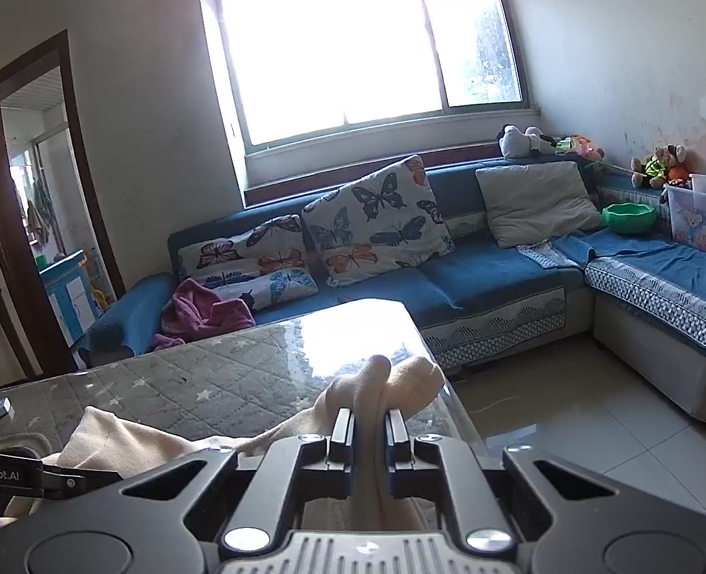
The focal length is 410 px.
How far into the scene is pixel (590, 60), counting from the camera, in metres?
1.845
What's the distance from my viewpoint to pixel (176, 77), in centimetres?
175.6
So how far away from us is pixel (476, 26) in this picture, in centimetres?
247.3
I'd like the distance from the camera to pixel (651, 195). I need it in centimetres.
149.5
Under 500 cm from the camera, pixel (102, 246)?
Yes.
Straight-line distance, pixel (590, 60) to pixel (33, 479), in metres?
2.698
